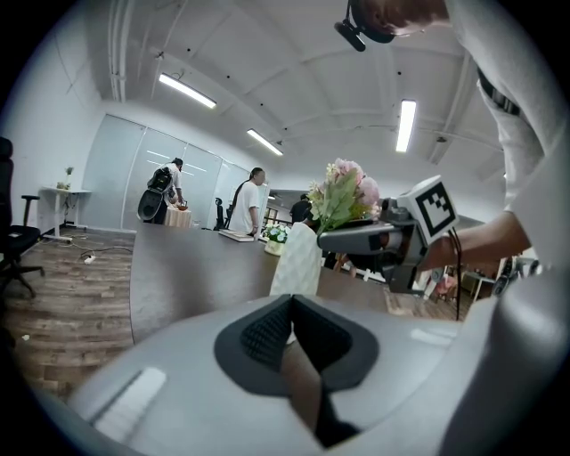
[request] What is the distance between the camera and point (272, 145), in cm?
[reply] Maybe 322.4 cm.
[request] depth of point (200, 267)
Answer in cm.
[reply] It's 37.3 cm away.
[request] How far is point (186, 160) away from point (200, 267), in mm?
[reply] Approximately 3629 mm.
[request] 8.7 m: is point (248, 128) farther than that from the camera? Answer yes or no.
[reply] no
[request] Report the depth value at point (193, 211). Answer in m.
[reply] I'd estimate 3.091 m.
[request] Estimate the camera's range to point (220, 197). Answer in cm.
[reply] 363.3 cm.
